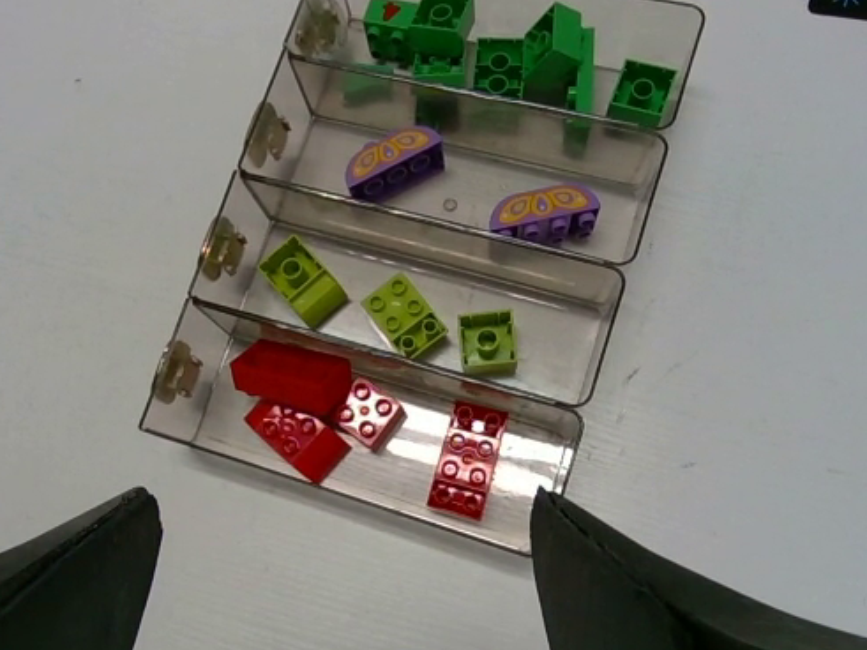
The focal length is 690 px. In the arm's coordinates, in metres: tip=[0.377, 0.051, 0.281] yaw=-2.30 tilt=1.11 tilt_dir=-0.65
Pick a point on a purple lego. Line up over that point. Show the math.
Purple lego: at (405, 158)
Where the gripper would land: (434, 555)
Gap right in the picture: about -0.012 m
Gap up in the picture: about 0.233 m
Picture right, in the arm's axes = (cos(yaw), sin(yaw)) = (cos(-2.30), sin(-2.30)) = (-0.666, -0.746)
Picture up, in the arm's axes = (-sin(yaw), cos(yaw)) = (0.746, -0.666)
Move = gap right * picture right + gap up * picture up = -0.012 * (-0.666, -0.746) + 0.233 * (0.746, -0.666) = (0.182, -0.146) m
New position = tip + move = (0.377, 0.051) + (0.182, -0.146) = (0.559, -0.095) m
Length of the move = sqrt(0.182^2 + (-0.146)^2) = 0.233 m
Lined up to begin with (within 0.02 m)? 0.233 >= 0.02, so no
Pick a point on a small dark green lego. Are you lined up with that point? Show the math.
Small dark green lego: at (641, 96)
Where the gripper would land: (434, 555)
Gap right in the picture: about 0.132 m
Gap up in the picture: about 0.276 m
Picture right, in the arm's axes = (cos(yaw), sin(yaw)) = (cos(-2.30), sin(-2.30)) = (-0.666, -0.746)
Picture up, in the arm's axes = (-sin(yaw), cos(yaw)) = (0.746, -0.666)
Move = gap right * picture right + gap up * picture up = 0.132 * (-0.666, -0.746) + 0.276 * (0.746, -0.666) = (0.118, -0.282) m
New position = tip + move = (0.377, 0.051) + (0.118, -0.282) = (0.495, -0.231) m
Length of the move = sqrt(0.118^2 + (-0.282)^2) = 0.306 m
Lined up (within 0.02 m)? 0.306 >= 0.02, so no
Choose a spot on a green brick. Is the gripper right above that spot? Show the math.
Green brick: at (488, 347)
Where the gripper would land: (434, 555)
Gap right in the picture: about 0.034 m
Gap up in the picture: about 0.121 m
Picture right, in the arm's axes = (cos(yaw), sin(yaw)) = (cos(-2.30), sin(-2.30)) = (-0.666, -0.746)
Picture up, in the arm's axes = (-sin(yaw), cos(yaw)) = (0.746, -0.666)
Move = gap right * picture right + gap up * picture up = 0.034 * (-0.666, -0.746) + 0.121 * (0.746, -0.666) = (0.068, -0.106) m
New position = tip + move = (0.377, 0.051) + (0.068, -0.106) = (0.445, -0.055) m
Length of the move = sqrt(0.068^2 + (-0.106)^2) = 0.126 m
Lined up (within 0.02 m)? 0.126 >= 0.02, so no
